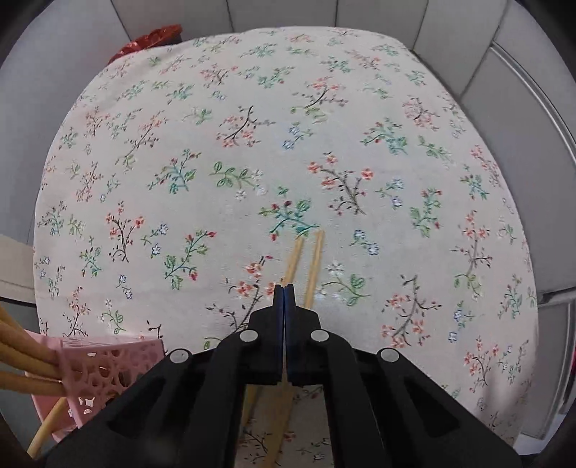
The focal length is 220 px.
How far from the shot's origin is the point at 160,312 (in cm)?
14.6

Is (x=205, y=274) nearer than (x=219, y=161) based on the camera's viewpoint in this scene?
Yes

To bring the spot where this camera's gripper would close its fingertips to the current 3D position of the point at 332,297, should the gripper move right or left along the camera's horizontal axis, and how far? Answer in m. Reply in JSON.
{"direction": "right", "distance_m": 0.033}

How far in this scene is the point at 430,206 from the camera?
0.159 metres

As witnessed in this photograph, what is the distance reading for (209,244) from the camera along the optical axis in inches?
6.26

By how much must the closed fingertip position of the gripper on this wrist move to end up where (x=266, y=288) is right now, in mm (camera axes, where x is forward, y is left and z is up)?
(19, 12, 0)

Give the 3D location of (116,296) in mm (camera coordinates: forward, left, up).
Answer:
(150, 148, -51)

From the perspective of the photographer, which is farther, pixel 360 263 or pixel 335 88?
pixel 335 88

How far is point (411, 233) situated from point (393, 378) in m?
0.128

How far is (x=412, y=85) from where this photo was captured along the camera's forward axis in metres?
0.203

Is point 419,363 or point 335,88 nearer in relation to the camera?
point 419,363

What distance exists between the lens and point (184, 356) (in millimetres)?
66

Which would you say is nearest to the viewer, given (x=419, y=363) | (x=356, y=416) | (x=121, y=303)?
(x=356, y=416)

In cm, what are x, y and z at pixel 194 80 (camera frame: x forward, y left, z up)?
(21.5, 11.6, 20.3)

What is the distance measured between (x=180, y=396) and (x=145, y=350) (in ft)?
0.313

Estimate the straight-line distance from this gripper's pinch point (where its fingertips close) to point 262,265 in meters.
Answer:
0.032

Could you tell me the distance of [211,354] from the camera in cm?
7.3

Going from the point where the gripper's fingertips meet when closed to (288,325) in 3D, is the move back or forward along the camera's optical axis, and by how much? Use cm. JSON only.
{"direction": "back", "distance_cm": 4.2}

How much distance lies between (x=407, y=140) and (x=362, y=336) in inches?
7.13

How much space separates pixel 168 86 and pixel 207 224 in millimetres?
222

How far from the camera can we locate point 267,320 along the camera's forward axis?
3.57 inches

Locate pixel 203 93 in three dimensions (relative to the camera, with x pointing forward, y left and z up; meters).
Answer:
(0.206, 0.094, 0.169)

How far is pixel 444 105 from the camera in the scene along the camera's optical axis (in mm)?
194

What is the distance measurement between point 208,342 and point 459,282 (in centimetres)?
20.3

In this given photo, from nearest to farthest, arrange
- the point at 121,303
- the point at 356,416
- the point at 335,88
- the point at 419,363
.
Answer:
the point at 356,416 → the point at 419,363 → the point at 121,303 → the point at 335,88

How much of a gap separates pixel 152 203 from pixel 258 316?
146 millimetres

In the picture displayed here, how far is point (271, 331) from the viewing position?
0.084 m
